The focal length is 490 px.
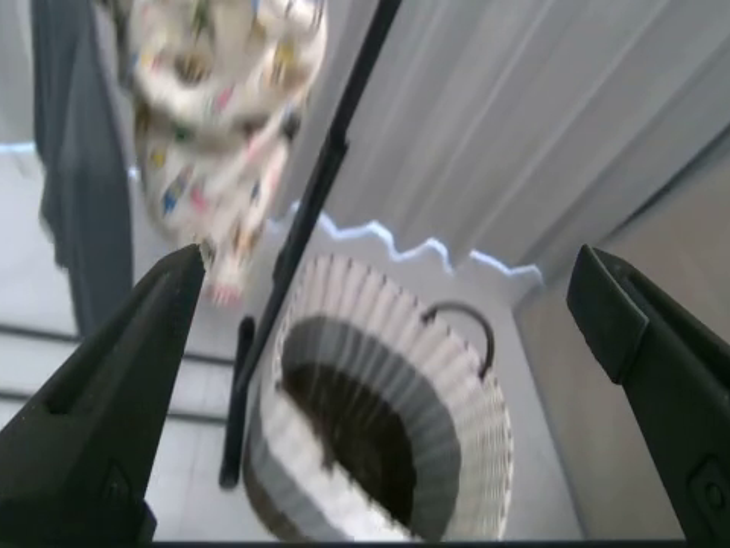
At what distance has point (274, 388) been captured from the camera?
706mm

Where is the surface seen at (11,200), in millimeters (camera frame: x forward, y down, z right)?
(1182, -185, -883)

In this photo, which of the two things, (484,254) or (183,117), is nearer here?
(183,117)

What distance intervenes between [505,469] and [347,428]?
425 mm

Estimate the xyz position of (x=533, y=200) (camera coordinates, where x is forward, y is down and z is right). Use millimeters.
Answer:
(1503, -226, 513)

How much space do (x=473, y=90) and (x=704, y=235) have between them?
63.7 centimetres

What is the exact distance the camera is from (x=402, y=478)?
1009 millimetres

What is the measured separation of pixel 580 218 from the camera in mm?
1576

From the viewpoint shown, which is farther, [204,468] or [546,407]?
[546,407]

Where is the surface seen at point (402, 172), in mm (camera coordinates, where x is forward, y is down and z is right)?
(1400, -289, 107)

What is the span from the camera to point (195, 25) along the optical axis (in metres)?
0.418

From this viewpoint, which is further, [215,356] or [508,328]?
[508,328]

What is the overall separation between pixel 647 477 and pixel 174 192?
1186mm

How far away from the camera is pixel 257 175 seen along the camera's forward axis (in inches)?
18.68

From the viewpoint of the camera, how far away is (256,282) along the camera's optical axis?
1.338 meters

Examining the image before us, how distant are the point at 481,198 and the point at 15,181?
128.1 cm

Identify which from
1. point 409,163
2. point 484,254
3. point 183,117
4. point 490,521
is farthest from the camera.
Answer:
point 484,254

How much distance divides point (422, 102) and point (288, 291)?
2.185 ft

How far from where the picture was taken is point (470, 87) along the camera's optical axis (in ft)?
3.901

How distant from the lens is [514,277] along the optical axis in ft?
5.785

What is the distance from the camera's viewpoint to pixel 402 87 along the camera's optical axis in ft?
3.877

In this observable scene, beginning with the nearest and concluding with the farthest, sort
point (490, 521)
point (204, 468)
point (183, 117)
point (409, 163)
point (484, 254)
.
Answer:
1. point (183, 117)
2. point (490, 521)
3. point (204, 468)
4. point (409, 163)
5. point (484, 254)

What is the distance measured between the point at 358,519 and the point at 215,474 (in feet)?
1.522
